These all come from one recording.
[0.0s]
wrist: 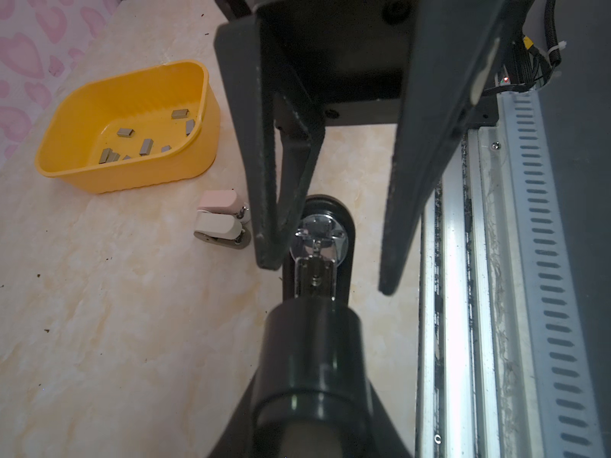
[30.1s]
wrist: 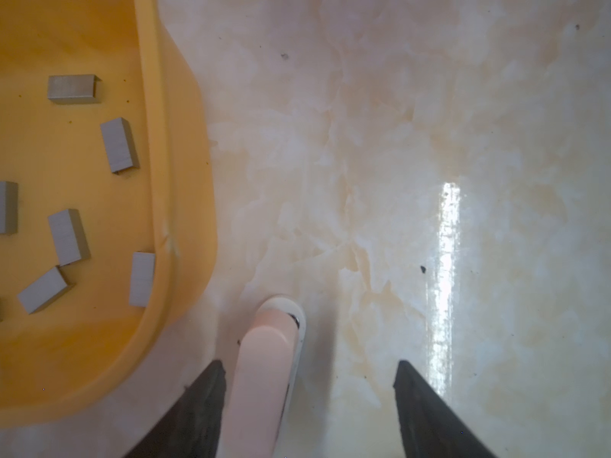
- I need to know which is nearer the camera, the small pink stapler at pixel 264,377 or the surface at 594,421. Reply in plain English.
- In this photo, of the small pink stapler at pixel 264,377 and the surface at 594,421, the one closer to the camera is the small pink stapler at pixel 264,377.
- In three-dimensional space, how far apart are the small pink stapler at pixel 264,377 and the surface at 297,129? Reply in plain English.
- Measured in 3D, the distance from the small pink stapler at pixel 264,377 to the surface at 297,129 is 11.6 centimetres.
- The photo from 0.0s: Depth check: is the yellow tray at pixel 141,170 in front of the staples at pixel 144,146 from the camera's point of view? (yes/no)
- yes
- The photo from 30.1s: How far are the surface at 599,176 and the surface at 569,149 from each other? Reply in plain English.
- Taking depth into account, the surface at 599,176 and the surface at 569,149 are 1.9 centimetres apart.
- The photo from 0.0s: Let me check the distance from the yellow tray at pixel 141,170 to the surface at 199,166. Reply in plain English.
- The actual distance between the yellow tray at pixel 141,170 and the surface at 199,166 is close to 6.9 centimetres.
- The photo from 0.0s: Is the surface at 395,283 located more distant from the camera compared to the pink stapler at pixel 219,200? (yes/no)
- no
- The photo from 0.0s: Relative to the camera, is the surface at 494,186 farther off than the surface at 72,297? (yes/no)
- no
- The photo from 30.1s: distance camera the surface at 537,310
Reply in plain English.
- The distance between the lens and the surface at 537,310 is 13.2 centimetres.
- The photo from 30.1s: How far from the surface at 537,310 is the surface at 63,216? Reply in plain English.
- Measured point to point, the surface at 63,216 and the surface at 537,310 are 25.6 centimetres apart.
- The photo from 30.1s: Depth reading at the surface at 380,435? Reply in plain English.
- From where the picture was taken, the surface at 380,435 is about 13.5 centimetres away.
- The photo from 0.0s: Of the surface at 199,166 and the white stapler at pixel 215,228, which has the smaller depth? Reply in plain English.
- Of the surface at 199,166 and the white stapler at pixel 215,228, the shallower in depth is the white stapler at pixel 215,228.
